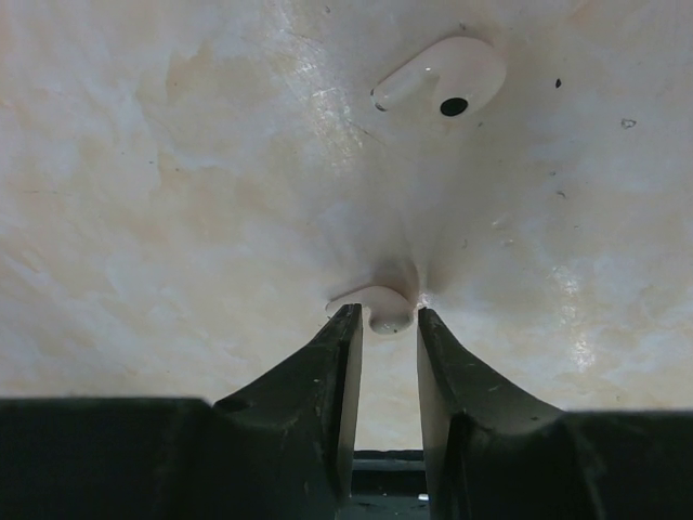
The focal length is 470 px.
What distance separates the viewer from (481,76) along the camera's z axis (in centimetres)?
9.6

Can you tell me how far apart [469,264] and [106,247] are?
136 mm

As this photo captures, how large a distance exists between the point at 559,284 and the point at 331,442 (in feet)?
0.274

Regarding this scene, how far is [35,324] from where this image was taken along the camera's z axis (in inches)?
9.36

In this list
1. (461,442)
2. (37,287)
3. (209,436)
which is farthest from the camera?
(37,287)

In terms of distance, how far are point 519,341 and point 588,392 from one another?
3.5 cm

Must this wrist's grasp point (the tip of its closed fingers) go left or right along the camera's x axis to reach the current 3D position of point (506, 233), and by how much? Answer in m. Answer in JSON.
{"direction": "right", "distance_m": 0.033}

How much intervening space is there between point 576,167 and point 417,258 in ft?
0.174

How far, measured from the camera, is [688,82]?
0.309ft

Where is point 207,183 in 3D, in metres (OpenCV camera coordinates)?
(-0.043, -0.024, 0.151)

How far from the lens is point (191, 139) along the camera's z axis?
142 mm

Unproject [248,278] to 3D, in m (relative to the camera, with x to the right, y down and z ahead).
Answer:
(-0.035, 0.007, 0.174)

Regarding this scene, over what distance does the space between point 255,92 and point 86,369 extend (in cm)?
19.6

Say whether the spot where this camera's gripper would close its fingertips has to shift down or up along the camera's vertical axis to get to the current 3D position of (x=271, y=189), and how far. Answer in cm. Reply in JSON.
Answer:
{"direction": "up", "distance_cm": 4.1}

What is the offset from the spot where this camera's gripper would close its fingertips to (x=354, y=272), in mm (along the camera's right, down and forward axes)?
(-10, -15, 8)

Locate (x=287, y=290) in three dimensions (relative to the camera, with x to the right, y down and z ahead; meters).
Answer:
(-0.021, 0.011, 0.172)

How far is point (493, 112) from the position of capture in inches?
4.36

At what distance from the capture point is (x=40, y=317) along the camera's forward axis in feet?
0.763

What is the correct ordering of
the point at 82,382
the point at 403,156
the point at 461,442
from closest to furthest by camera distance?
the point at 461,442, the point at 403,156, the point at 82,382

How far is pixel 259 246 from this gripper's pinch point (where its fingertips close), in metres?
0.050

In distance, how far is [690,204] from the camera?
4.31 inches

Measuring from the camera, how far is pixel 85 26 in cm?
12.9

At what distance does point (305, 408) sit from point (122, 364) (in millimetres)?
198

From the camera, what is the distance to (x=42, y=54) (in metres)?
0.139

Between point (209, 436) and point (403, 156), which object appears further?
point (403, 156)

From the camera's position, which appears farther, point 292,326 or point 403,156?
point 292,326

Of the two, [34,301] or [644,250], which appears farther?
[34,301]
